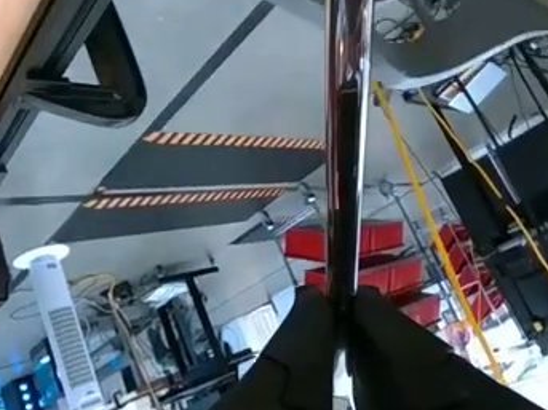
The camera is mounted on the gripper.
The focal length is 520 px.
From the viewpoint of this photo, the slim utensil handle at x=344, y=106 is eight centimetres away.
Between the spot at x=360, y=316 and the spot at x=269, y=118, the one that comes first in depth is the spot at x=360, y=316.
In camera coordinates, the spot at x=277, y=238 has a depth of three hundred sixty-nine centimetres.
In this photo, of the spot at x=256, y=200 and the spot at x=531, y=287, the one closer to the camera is the spot at x=531, y=287.
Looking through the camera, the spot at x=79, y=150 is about one hundred ninety-eight centimetres away.
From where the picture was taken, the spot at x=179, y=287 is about four hundred three centimetres away.
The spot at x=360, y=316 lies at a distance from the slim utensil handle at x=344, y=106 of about four centimetres.
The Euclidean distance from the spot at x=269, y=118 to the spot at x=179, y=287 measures two hundred eight centimetres.
